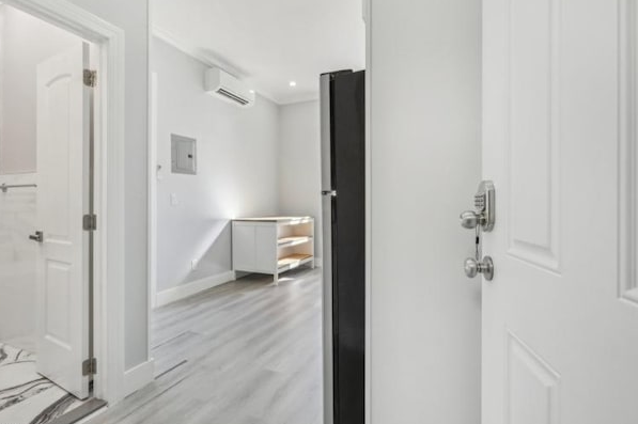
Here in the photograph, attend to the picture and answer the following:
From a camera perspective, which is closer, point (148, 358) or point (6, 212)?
point (148, 358)

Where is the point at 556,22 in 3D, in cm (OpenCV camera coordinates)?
(33, -27, 47)

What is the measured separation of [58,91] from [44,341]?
145cm

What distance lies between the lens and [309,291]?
4037mm

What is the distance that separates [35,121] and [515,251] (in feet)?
9.57

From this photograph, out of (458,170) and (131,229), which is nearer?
(458,170)

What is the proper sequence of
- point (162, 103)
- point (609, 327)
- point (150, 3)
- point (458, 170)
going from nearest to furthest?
point (609, 327)
point (458, 170)
point (150, 3)
point (162, 103)

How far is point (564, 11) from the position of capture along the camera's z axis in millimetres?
449

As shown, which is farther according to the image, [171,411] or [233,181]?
[233,181]

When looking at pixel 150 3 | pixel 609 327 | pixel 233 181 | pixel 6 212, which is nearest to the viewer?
pixel 609 327

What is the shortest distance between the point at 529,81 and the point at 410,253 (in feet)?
1.86

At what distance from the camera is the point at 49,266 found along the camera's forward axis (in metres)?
1.85

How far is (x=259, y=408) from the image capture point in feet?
5.43

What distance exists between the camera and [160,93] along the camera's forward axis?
346 centimetres

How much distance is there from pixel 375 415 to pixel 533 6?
1.13 meters

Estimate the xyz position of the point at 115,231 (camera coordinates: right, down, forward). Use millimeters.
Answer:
(-1072, 102, 1715)

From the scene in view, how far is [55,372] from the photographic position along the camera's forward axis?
6.06ft

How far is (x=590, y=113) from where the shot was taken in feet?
1.30

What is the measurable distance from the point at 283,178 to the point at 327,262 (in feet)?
15.3

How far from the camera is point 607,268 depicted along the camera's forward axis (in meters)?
0.37

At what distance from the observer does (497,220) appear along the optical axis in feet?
2.24

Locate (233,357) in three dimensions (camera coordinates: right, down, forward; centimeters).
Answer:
(-59, 99, 223)

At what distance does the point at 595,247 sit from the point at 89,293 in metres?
2.07
